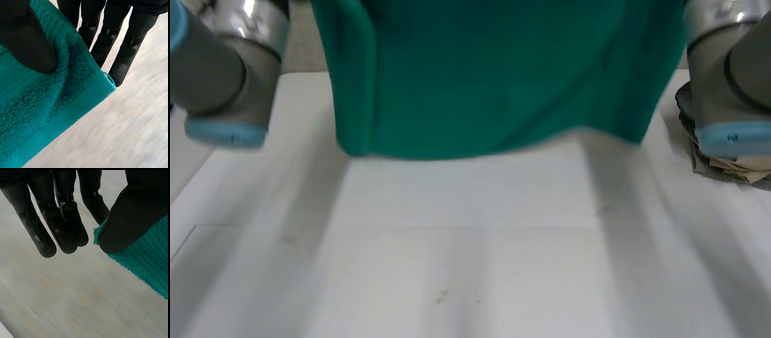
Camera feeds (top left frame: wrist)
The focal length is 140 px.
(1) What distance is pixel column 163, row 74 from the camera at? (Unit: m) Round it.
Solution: 0.70 m
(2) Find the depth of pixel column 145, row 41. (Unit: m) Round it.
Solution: 0.72 m
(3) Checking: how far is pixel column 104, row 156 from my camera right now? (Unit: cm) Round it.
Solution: 56 cm
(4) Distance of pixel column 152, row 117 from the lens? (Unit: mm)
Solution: 643 mm
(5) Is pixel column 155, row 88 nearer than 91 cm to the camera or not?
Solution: yes
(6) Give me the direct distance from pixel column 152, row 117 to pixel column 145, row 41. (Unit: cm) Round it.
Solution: 37 cm
